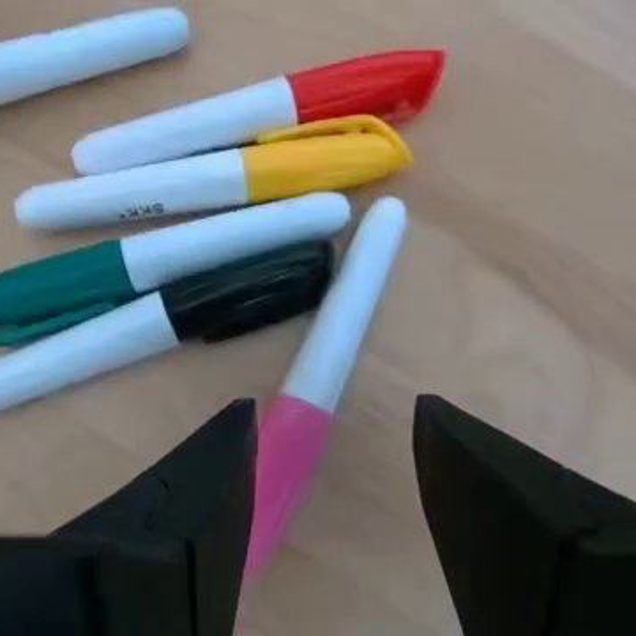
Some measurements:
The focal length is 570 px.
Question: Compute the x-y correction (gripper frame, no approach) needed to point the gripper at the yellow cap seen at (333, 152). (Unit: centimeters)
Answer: Right by 0.2 cm; up by 4.6 cm.

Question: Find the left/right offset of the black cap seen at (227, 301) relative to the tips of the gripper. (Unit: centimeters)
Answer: Left by 2.1 cm.

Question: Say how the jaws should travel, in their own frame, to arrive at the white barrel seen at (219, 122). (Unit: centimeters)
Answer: Left by 2.3 cm; up by 5.2 cm; forward by 4.3 cm.

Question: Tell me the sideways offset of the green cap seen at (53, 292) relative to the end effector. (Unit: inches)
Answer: Left by 2.2 in.

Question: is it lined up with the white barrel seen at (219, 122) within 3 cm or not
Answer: Nope.

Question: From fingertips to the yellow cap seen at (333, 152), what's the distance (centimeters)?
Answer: About 6.0 cm.

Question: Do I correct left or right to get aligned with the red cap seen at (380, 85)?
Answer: Right.

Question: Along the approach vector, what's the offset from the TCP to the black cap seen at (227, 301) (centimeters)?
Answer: About 2.0 cm.

